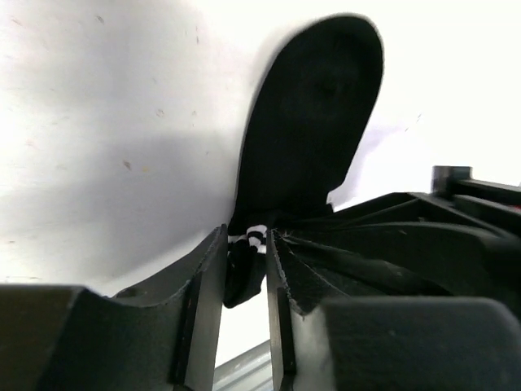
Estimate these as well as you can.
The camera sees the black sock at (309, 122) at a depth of 17.2 cm.
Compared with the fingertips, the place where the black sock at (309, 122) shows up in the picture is higher.
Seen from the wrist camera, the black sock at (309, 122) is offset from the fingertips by 3.2 cm right.
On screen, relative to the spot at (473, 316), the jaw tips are higher.
